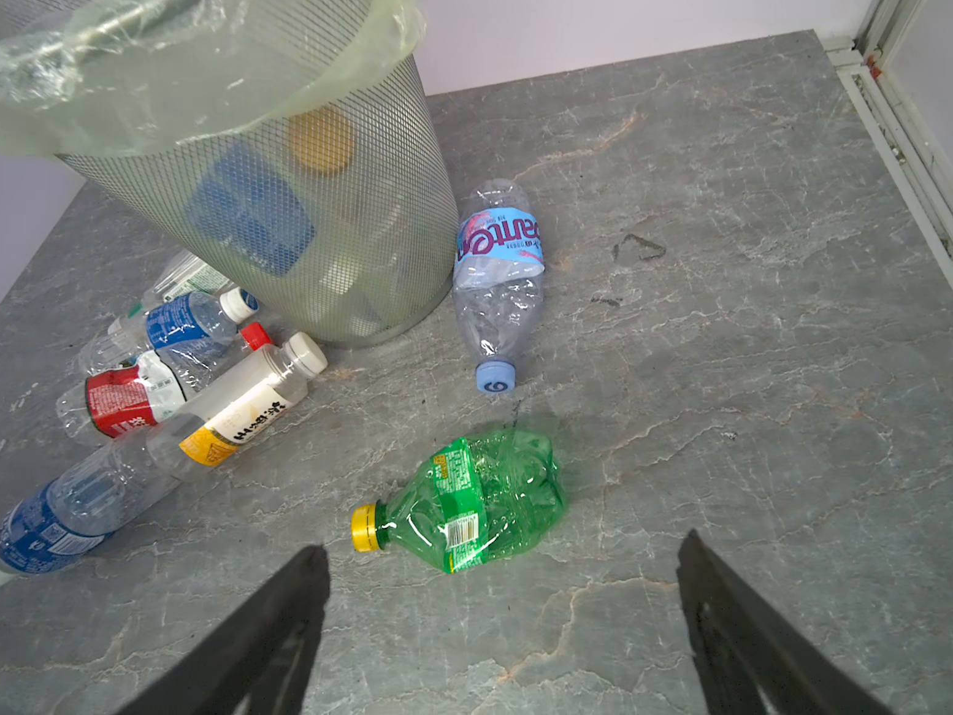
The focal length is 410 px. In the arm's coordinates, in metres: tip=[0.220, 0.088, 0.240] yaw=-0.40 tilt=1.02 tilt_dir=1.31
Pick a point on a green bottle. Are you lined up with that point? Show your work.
Green bottle: at (482, 501)
Where the gripper would land if it went straight down: (571, 586)
Offset right in the picture: about -0.056 m
Offset up in the picture: about 0.049 m
Picture right, in the arm's axes = (cos(yaw), sin(yaw)) = (cos(-0.40), sin(-0.40)) = (0.921, -0.389)
Picture up, in the arm's axes = (-sin(yaw), cos(yaw)) = (0.389, 0.921)
Move = offset right * picture right + offset up * picture up = -0.056 * (0.921, -0.389) + 0.049 * (0.389, 0.921) = (-0.033, 0.067) m
Goal = tip + move = (0.220, 0.088) + (-0.033, 0.067) = (0.187, 0.155) m
Distance to move = sqrt((-0.033)^2 + 0.067^2) = 0.075 m
Lined up (within 0.02 m)? 0.075 >= 0.02, so no
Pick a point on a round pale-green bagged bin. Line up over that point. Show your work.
Round pale-green bagged bin: at (233, 100)
Where the gripper would land if it went straight down: (571, 586)
Offset right in the picture: about -0.120 m
Offset up in the picture: about 0.179 m
Picture right, in the arm's axes = (cos(yaw), sin(yaw)) = (cos(-0.40), sin(-0.40)) = (0.921, -0.389)
Picture up, in the arm's axes = (-sin(yaw), cos(yaw)) = (0.389, 0.921)
Move = offset right * picture right + offset up * picture up = -0.120 * (0.921, -0.389) + 0.179 * (0.389, 0.921) = (-0.041, 0.212) m
Goal = tip + move = (0.220, 0.088) + (-0.041, 0.212) = (0.179, 0.300) m
Distance to move = sqrt((-0.041)^2 + 0.212^2) = 0.216 m
Lined up to begin with (within 0.02 m)? 0.216 >= 0.02, so no
